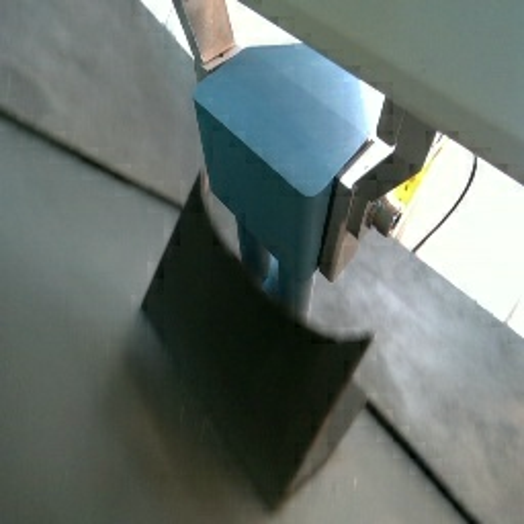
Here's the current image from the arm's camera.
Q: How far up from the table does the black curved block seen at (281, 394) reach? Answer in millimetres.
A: The black curved block seen at (281, 394) rises 62 millimetres from the table.
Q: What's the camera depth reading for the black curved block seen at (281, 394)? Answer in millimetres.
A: The distance between the camera and the black curved block seen at (281, 394) comes out to 148 millimetres.
